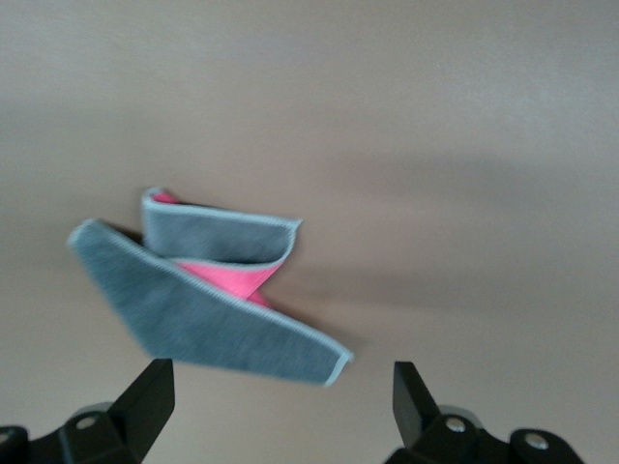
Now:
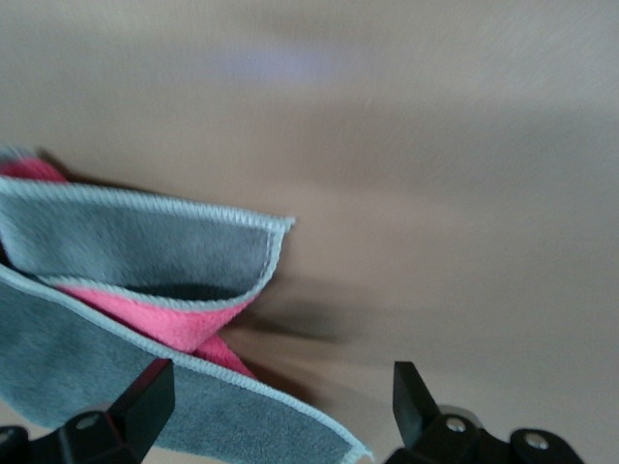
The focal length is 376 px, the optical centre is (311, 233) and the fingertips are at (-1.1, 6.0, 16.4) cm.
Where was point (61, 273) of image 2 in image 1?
[176, 254]
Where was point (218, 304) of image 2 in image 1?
[261, 267]
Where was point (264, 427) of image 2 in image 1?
[288, 347]
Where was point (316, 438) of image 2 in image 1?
[319, 352]
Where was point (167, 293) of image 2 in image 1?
[233, 263]
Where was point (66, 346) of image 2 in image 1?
[173, 299]
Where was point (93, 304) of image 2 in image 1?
[193, 271]
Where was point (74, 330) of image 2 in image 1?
[180, 288]
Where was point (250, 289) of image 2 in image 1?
[279, 259]
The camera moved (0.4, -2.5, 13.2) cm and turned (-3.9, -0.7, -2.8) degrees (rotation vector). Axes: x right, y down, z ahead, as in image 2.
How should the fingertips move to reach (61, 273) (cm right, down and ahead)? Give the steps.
Match in image 1: (176, 254)
Lens distortion: small
Corrected for the turn = (176, 254) rotated by (3.9, 0.7, 2.8) degrees = (181, 222)
Parallax in x = 181 - 61 = 120 px
Pixels from centre = 181 - 311 = -130 px
Depth = (focal length · move right - pixels from centre · move ahead) / parallax = (376 · 0.4 - (-130) · 13.2) / 120 = (150.4 - (-1716)) / 120 = 1866.4 / 120 = 15.6 cm
Right of the camera = (x - centre x) · depth / focal length = (61 - 311) · 15.6 / 376 = -10.4 cm
Down from the camera = (y - centre y) · depth / focal length = (273 - 233) · 15.6 / 376 = 1.7 cm
Offset = (right, down, depth) - fingertips = (-10.4, 1.7, 15.6) - (-1.1, 6.0, 16.4) = (-9.3, -4.3, -0.8) cm
Would closing now pinch that exact spot? no
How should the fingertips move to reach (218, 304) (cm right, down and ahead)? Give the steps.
Match in image 1: (261, 267)
Lens distortion: small
Corrected for the turn = (261, 267) rotated by (3.9, 0.7, 2.8) degrees = (265, 239)
Parallax in y = 239 - 304 = -65 px
Pixels from centre = 239 - 233 = 6 px
Depth = (focal length · move down - pixels from centre · move ahead) / parallax = (376 · (-2.5) - 6 · 13.2) / (-65) = (-940 - 79.2) / (-65) = -1019.2 / (-65) = 15.7 cm
Right of the camera = (x - centre x) · depth / focal length = (218 - 311) · 15.7 / 376 = -3.9 cm
Down from the camera = (y - centre y) · depth / focal length = (304 - 233) · 15.7 / 376 = 3.0 cm
Offset = (right, down, depth) - fingertips = (-3.9, 3.0, 15.7) - (-1.1, 6.0, 16.4) = (-2.8, -3.0, -0.7) cm
Would closing now pinch that exact spot? no
